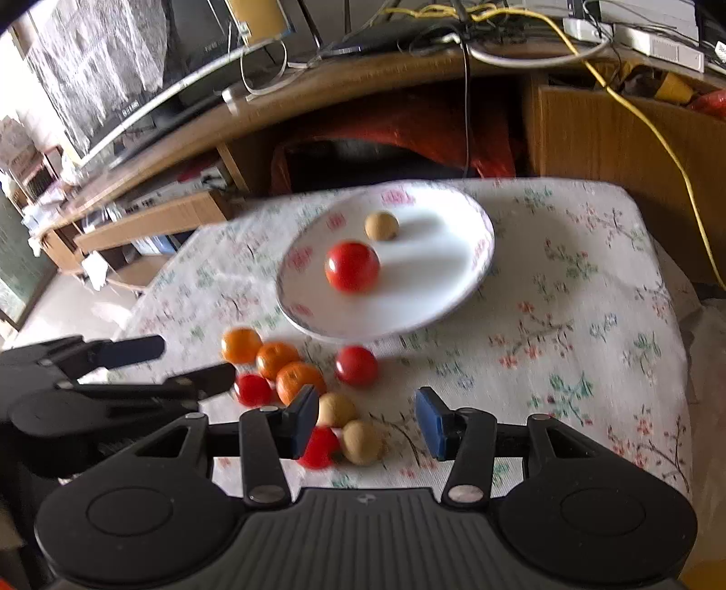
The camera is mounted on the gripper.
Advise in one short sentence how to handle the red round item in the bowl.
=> Grip it gently so its smooth skin isn't bruised or punctured.
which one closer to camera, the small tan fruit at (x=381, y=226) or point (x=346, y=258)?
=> point (x=346, y=258)
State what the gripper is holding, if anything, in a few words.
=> nothing, the jaws are open
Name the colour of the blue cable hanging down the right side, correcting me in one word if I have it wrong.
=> yellow
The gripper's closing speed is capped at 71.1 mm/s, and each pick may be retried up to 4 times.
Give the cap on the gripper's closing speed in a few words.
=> 71.1 mm/s
